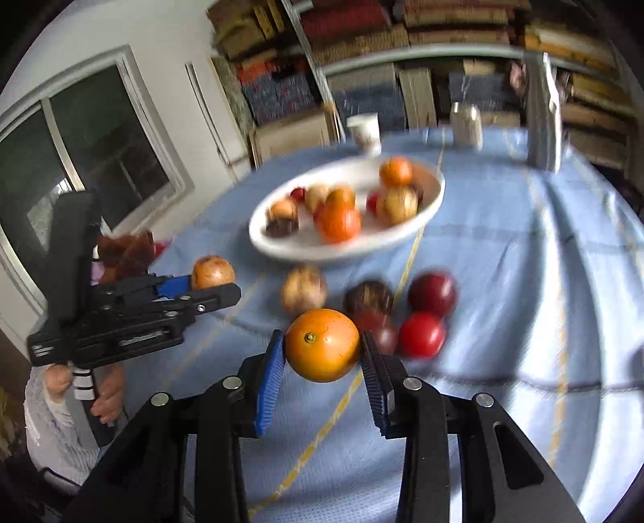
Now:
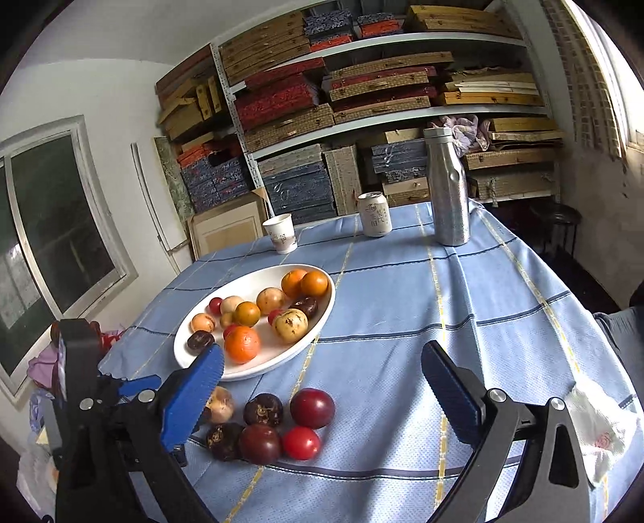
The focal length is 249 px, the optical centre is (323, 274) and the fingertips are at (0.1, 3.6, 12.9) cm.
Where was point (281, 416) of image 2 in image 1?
[391, 305]
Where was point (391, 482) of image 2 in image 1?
[524, 389]
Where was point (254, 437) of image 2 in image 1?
[366, 324]
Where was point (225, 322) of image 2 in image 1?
[313, 208]
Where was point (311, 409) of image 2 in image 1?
[438, 293]
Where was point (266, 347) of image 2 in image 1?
[367, 230]
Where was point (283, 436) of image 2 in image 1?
[399, 327]
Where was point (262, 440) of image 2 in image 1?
[377, 329]
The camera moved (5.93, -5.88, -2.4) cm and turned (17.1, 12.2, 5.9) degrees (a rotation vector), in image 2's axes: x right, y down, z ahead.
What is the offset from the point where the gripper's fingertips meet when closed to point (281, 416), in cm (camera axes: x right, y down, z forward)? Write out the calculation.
Same point in image 1: (391, 305)
Lens distortion: too large to triangulate
Estimated depth ≈ 20.6 cm
Right of the camera ≈ -4.0 cm
Down from the camera ≈ 13.5 cm
Offset = (right, down, depth) - fingertips = (-4.0, 13.5, 20.6) - (0.1, 3.6, 12.9) = (-4.1, 9.9, 7.7) cm
Between the fingers? no
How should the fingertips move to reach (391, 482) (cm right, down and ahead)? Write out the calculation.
Same point in image 1: (524, 389)
Lens distortion: too large to triangulate
Estimated depth ≈ 12.4 cm
Right of the camera ≈ 4.8 cm
Down from the camera ≈ 14.7 cm
Offset = (right, down, depth) - fingertips = (4.8, 14.7, 12.4) - (0.1, 3.6, 12.9) = (4.7, 11.1, -0.5) cm
Between the fingers? no
